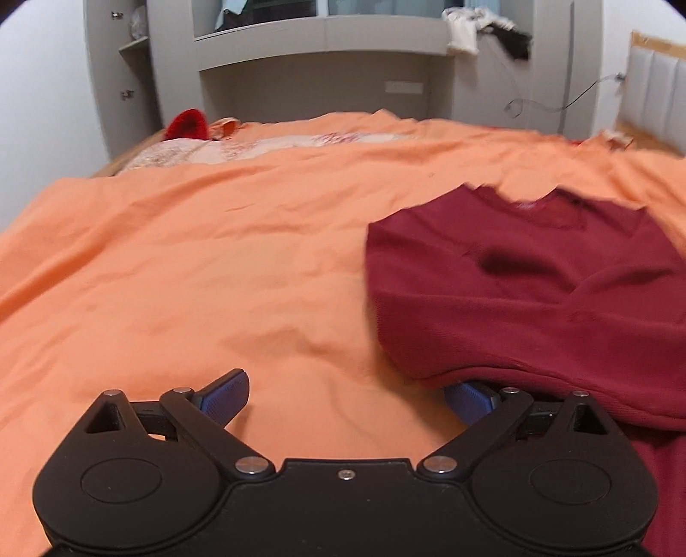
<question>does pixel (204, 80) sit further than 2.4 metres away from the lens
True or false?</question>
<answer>false</answer>
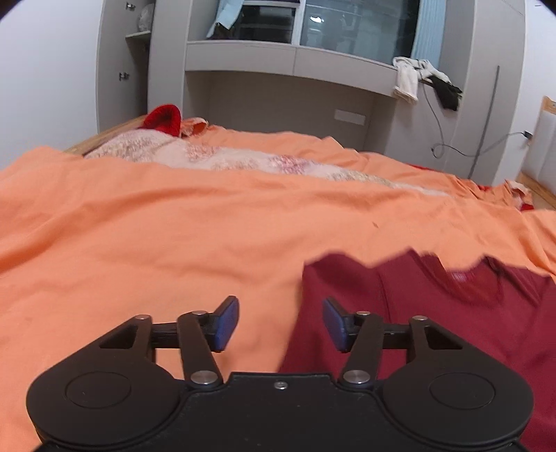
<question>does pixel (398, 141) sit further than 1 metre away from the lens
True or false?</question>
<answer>true</answer>
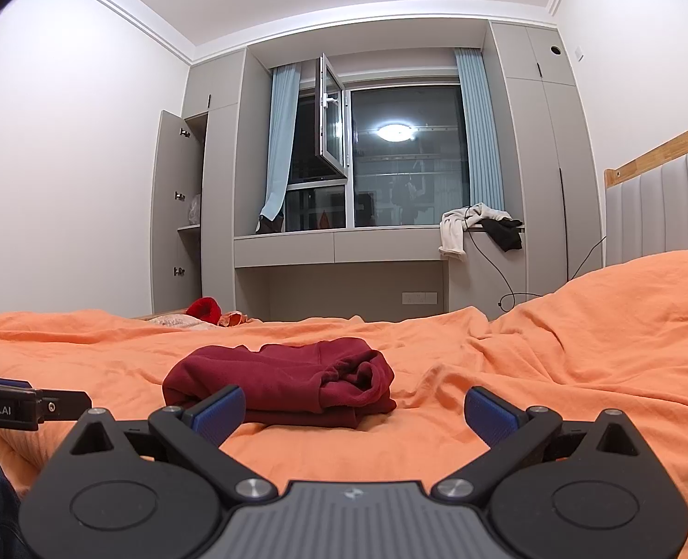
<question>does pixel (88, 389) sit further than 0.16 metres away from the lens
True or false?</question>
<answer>true</answer>
